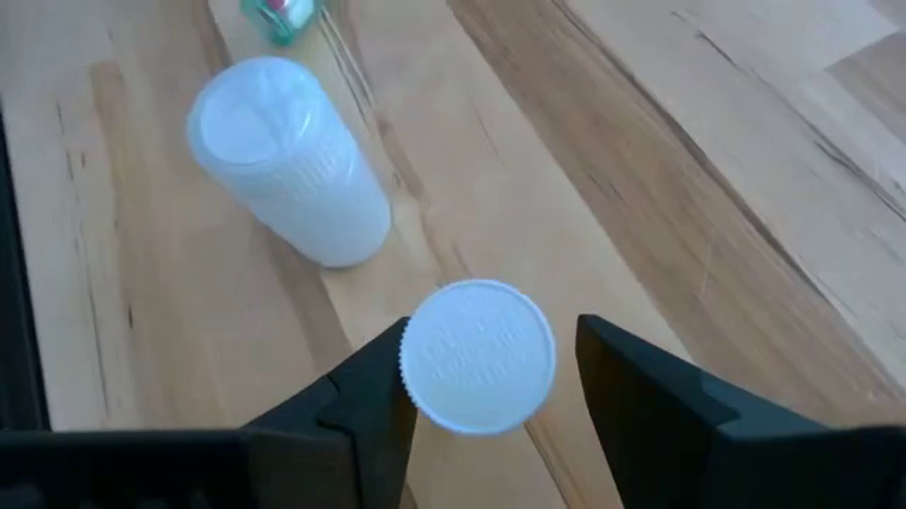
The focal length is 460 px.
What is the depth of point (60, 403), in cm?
14.4
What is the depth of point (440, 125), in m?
0.164
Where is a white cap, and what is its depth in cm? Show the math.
Position in the image: (476, 348)
Edges: (399, 357), (555, 357)
Apparent size = 555 - 399 = 156 px
True size ≈ 2.5 cm
Distance = focal length * true size / apparent size = 460 * 2.5 / 156 = 7.4 cm
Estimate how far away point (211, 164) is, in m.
0.095
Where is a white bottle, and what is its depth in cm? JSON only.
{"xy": [272, 142], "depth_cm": 9.4}
